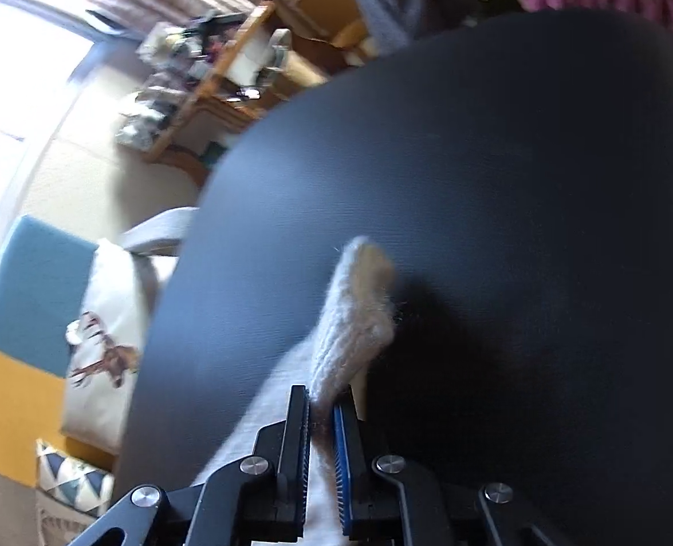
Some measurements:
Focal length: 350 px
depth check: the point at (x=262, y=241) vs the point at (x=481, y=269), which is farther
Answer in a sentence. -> Ranking the point at (x=262, y=241) and the point at (x=481, y=269) by depth, the farther comes out as the point at (x=262, y=241).
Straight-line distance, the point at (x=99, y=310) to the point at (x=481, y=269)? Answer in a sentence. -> As the crow flies, the point at (x=99, y=310) to the point at (x=481, y=269) is 83.2 cm.
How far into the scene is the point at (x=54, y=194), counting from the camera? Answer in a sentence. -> The point at (x=54, y=194) has a depth from the camera of 89.4 cm.
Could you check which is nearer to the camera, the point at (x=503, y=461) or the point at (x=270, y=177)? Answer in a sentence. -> Out of the point at (x=503, y=461) and the point at (x=270, y=177), closest to the camera is the point at (x=503, y=461).
